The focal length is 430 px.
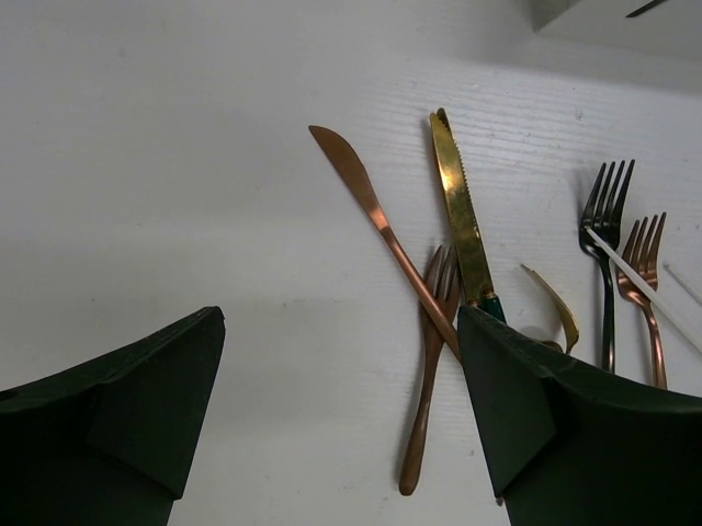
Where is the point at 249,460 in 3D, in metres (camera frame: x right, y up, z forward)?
(-0.067, -0.122, 0.272)

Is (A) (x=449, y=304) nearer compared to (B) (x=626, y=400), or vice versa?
(B) (x=626, y=400)

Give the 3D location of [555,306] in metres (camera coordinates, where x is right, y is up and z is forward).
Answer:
(0.130, -0.024, 0.276)

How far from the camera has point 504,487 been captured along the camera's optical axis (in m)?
0.104

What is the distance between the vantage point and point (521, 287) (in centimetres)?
27.2

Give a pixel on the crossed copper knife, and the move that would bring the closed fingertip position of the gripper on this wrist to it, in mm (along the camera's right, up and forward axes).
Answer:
(373, 214), offset (17, 49, 104)

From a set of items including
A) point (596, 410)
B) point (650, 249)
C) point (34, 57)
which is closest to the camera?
point (596, 410)

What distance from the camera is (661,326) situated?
0.286 m

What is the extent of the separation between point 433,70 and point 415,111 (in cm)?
2.5

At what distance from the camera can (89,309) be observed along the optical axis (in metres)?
0.248

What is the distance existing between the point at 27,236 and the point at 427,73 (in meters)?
0.245

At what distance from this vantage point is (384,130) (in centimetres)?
24.9

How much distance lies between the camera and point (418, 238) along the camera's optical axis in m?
0.261

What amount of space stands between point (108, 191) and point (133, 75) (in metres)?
0.065

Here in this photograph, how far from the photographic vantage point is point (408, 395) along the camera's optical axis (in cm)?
27.6

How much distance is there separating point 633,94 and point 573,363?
245 mm

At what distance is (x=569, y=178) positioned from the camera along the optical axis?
0.867ft

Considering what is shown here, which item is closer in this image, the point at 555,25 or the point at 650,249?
the point at 555,25
